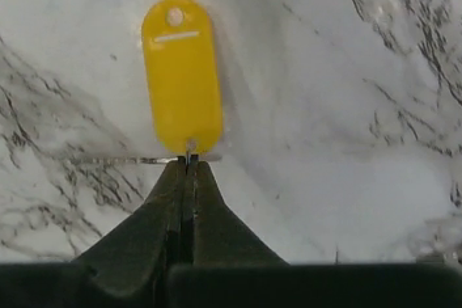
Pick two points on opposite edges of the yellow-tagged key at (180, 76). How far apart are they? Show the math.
Actual size ≈ 2.1 cm
Edges: (148, 81), (216, 72)
Size in pixels = √((216 - 148)² + (81 - 72)²) = 69 px
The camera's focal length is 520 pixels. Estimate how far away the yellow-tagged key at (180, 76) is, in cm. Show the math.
Depth = focal length · actual size / size in pixels = 520 · 2.1 / 69 = 15.8 cm
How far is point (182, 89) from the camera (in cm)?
15.8
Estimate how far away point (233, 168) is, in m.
0.183
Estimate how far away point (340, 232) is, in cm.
19.1
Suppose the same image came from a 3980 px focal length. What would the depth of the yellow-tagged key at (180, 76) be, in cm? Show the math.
Depth = focal length · actual size / size in pixels = 3980 · 2.1 / 69 = 121.1 cm
